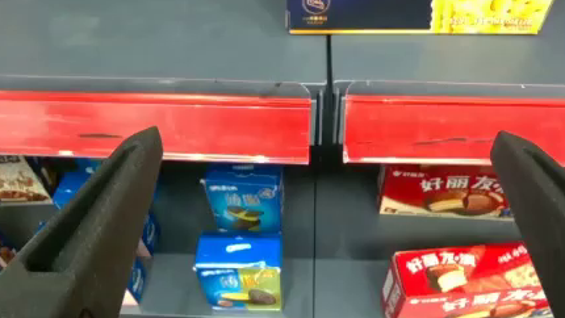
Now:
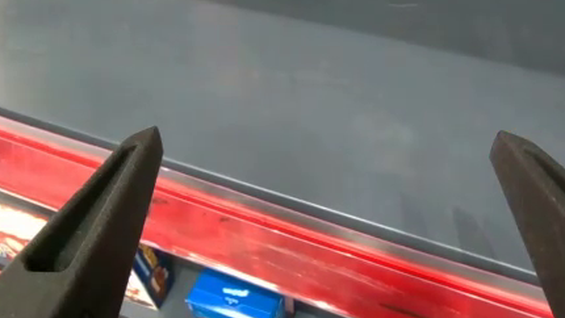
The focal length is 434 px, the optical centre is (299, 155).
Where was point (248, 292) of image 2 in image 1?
hidden
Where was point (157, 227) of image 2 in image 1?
out of view
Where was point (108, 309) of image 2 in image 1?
on the gripper
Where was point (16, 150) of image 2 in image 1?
out of view
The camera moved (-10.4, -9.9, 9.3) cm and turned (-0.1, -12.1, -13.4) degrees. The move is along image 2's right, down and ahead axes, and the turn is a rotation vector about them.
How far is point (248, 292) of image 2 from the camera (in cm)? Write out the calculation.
Same point in image 1: hidden, so can't triangulate
Estimated depth ≈ 43.2 cm
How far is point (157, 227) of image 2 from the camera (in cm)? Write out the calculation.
Same point in image 1: out of view, so can't triangulate
Estimated depth ≈ 20.4 cm
